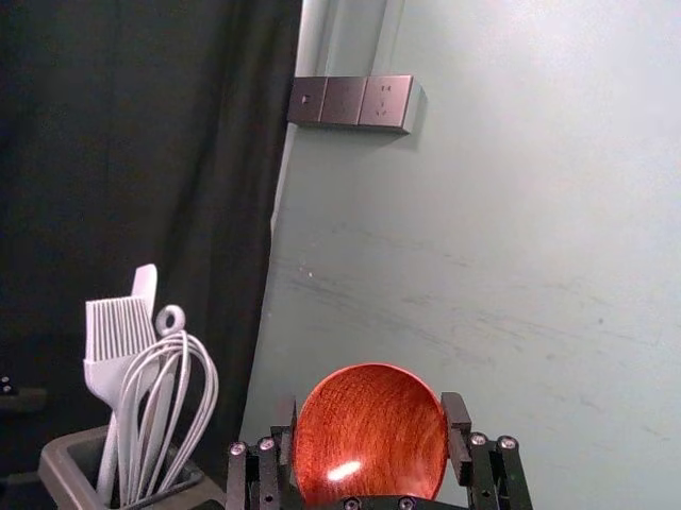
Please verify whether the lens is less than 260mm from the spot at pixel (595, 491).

No.

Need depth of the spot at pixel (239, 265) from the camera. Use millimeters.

860mm.

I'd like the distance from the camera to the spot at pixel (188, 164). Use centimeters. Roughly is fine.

78cm.

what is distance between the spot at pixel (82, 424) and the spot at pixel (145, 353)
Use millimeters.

404mm.

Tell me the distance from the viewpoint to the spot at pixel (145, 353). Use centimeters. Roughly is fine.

22cm.

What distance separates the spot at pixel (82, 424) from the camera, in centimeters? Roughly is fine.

52cm.

